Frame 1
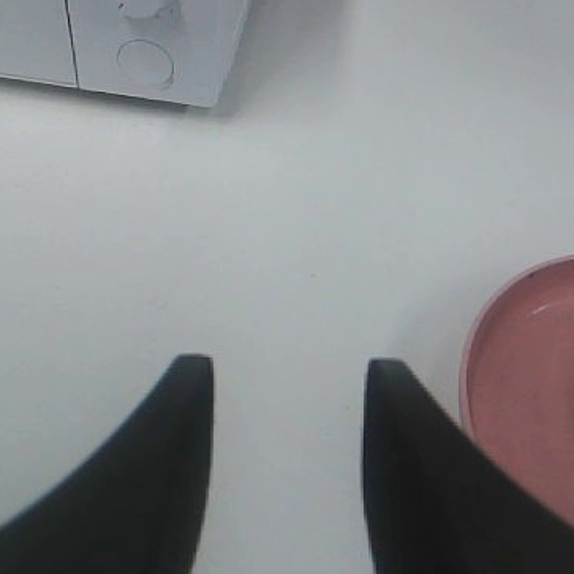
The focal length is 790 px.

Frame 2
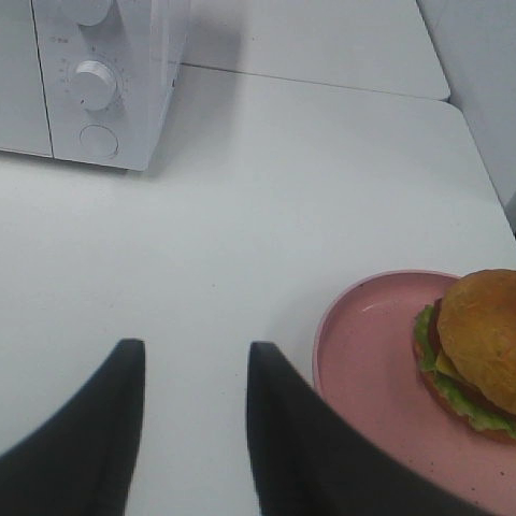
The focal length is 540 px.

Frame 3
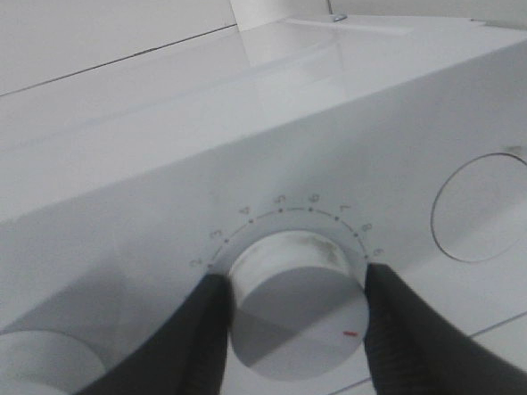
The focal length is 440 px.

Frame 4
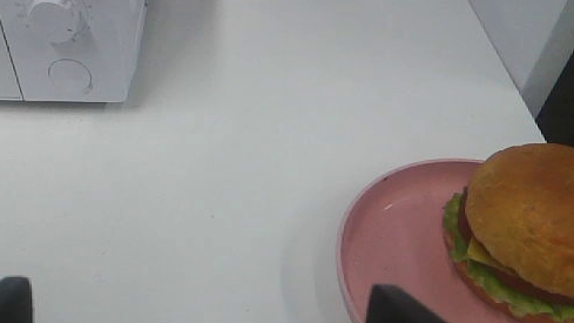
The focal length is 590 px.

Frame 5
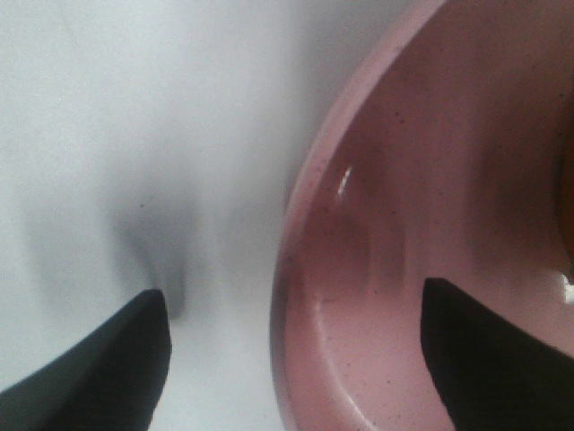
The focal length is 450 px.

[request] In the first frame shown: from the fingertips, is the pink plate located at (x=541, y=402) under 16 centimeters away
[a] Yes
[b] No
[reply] [b]
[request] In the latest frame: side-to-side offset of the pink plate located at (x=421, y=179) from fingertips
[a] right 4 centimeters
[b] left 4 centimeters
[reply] [a]
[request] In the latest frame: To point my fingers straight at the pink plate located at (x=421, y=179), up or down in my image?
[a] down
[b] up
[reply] [b]
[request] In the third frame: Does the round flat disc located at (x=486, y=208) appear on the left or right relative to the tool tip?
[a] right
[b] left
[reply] [a]
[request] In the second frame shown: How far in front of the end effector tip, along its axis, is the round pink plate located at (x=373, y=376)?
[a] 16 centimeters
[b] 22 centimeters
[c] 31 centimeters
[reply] [b]
